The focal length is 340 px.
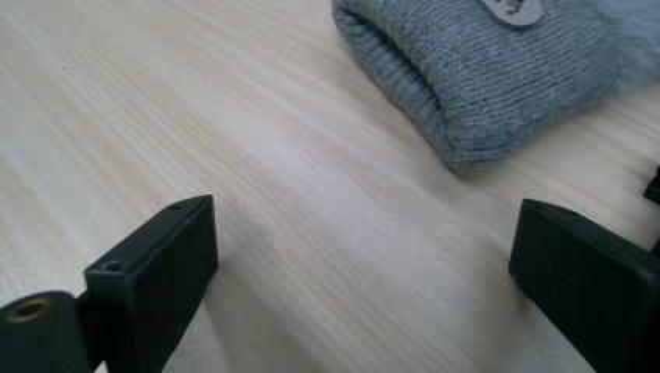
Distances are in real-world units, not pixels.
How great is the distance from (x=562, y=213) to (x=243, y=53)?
127 millimetres

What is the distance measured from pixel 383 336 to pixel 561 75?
0.092m

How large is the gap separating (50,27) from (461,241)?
0.192 metres

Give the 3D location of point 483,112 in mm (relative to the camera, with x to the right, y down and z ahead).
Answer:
(44, -21, 97)

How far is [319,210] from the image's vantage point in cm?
11.0

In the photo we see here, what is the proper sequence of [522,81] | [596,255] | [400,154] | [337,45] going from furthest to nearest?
1. [337,45]
2. [400,154]
3. [522,81]
4. [596,255]

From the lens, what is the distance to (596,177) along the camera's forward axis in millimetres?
116

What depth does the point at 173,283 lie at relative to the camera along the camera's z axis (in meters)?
0.067

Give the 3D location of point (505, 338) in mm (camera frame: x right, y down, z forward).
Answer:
(49, 42, 93)

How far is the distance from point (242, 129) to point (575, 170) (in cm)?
11.9

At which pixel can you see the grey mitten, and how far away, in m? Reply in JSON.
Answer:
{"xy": [498, 86], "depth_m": 0.097}

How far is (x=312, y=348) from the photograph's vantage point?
0.299 ft

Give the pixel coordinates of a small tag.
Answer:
(514, 8)

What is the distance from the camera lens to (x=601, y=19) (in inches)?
4.19

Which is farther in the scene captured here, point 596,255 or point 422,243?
point 422,243

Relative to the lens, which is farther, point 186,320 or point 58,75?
point 58,75

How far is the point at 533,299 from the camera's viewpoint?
0.079 meters

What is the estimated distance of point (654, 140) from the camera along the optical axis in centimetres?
12.3

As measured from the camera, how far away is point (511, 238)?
0.106 meters
